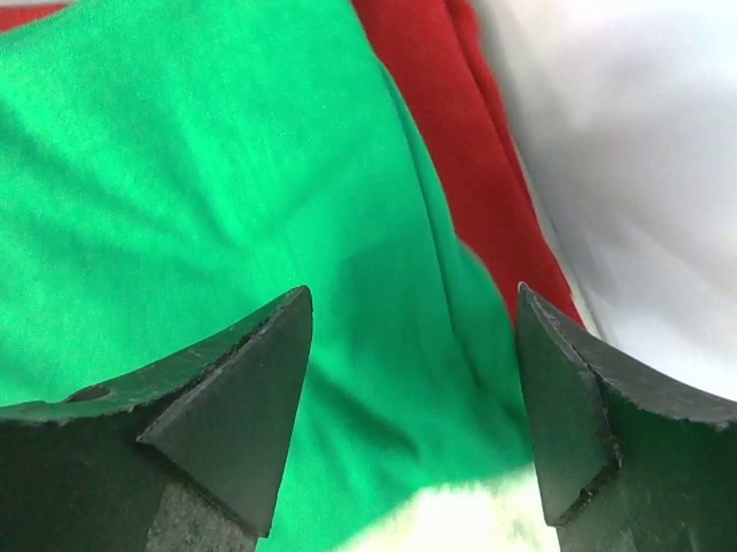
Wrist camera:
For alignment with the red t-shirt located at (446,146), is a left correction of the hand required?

No.

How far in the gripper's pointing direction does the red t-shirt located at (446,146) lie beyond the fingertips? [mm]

Approximately 86 mm.

